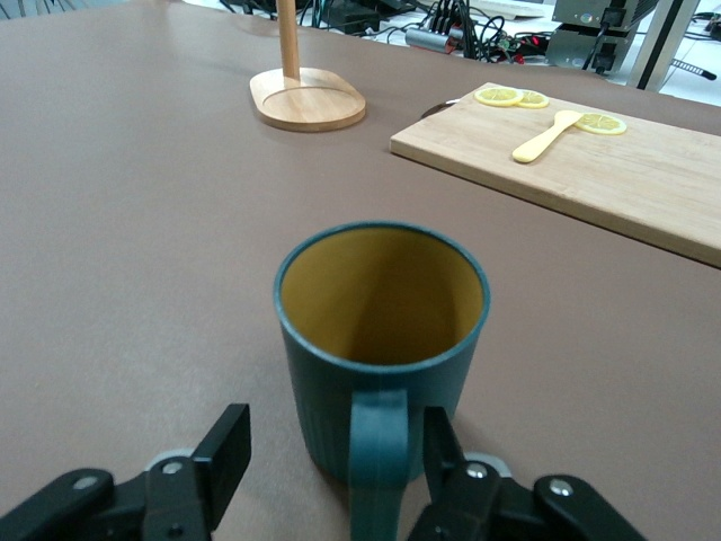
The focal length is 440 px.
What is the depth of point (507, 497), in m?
0.109
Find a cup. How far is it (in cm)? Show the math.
Location: (381, 301)
Endpoints: (324, 468), (405, 224)
Span in the image = sqrt((405 - 324)^2 + (468 - 224)^2) = 257 px
True span: about 11.7 cm
Depth = focal length * true span / span in the image = 440 * 11.7 / 257 = 20.0 cm
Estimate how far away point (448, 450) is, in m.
0.125
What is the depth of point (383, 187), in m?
0.410
